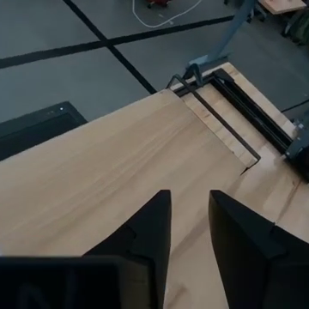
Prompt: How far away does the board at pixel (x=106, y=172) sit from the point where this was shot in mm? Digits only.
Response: 357

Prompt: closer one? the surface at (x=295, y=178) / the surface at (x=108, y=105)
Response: surface at (x=295, y=178)

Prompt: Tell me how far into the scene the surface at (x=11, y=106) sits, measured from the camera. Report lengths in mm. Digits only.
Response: 1582

